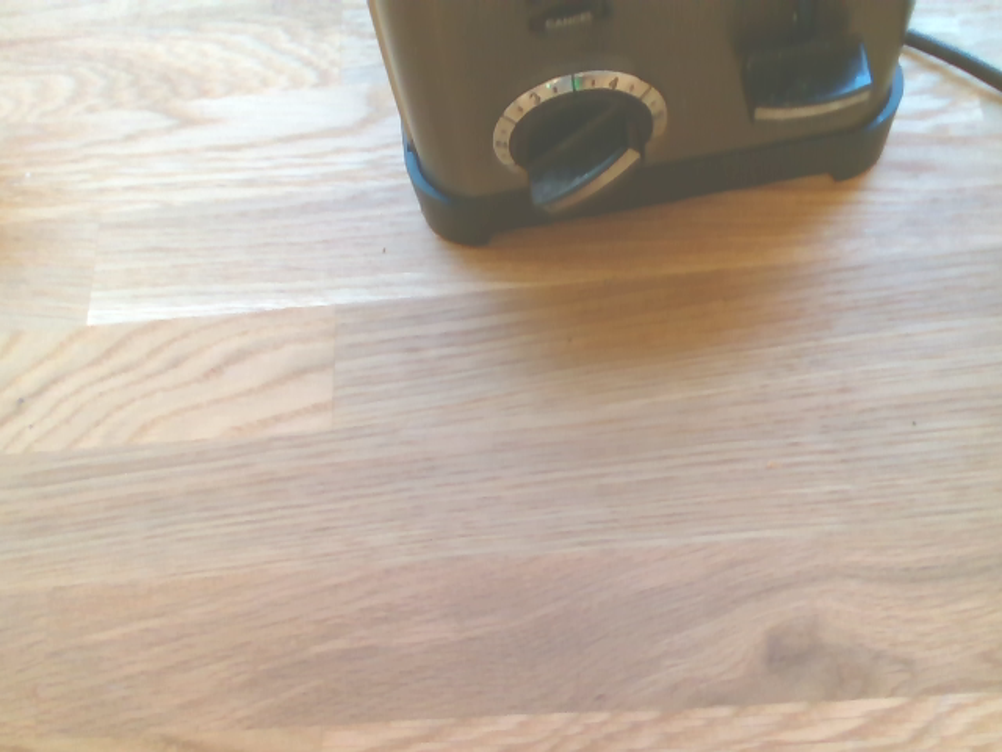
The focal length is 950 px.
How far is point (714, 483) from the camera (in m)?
0.318
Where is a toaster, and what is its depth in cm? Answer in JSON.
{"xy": [548, 110], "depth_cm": 29.3}
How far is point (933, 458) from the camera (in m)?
0.313
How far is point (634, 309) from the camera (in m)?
0.343
